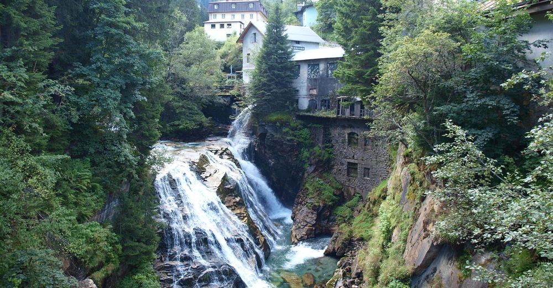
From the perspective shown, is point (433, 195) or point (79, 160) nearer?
point (433, 195)

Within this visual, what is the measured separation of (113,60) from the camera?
14.8 meters

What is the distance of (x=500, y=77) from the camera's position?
1090 cm

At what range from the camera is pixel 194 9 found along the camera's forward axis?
170 feet

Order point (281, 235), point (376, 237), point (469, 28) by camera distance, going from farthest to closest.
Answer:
point (281, 235) → point (376, 237) → point (469, 28)

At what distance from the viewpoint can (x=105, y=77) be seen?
48.2ft

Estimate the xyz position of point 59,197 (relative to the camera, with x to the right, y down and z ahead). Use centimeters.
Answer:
(-682, 168, 1170)

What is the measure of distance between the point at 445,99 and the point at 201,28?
1352 inches

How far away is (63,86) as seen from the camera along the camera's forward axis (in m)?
12.7

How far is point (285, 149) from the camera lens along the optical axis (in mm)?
27844

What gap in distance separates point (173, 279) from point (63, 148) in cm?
659

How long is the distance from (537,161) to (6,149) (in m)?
14.0

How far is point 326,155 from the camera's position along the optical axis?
87.5 ft

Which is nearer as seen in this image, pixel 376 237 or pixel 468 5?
pixel 468 5

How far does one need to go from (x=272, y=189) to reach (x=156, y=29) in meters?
14.2

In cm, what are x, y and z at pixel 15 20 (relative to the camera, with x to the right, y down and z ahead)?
(-795, -376, 1133)

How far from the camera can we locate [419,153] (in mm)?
13438

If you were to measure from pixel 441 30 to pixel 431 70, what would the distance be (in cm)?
161

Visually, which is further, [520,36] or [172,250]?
[172,250]

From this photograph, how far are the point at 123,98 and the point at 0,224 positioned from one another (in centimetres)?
762

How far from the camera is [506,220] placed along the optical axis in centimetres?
659

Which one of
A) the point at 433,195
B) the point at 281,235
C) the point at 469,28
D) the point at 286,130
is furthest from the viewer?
the point at 286,130

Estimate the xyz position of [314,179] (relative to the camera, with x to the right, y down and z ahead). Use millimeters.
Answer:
(2676, 2481, 26312)
